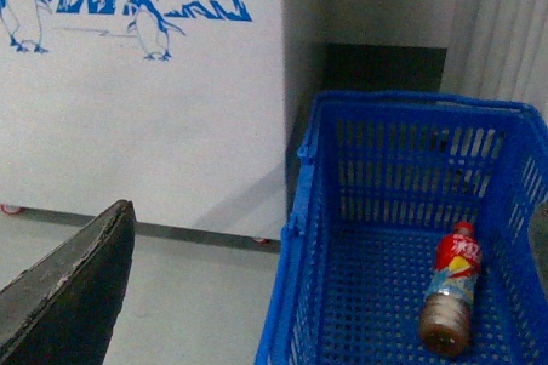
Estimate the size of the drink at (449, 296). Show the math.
Real size ~ 19.4 cm
Edge pixels: (441, 354), (460, 222)
Size in the image = sqrt((460 - 441)**2 + (354 - 222)**2) = 133 px
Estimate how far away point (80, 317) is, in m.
0.08
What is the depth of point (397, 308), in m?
0.68
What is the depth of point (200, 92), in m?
0.60
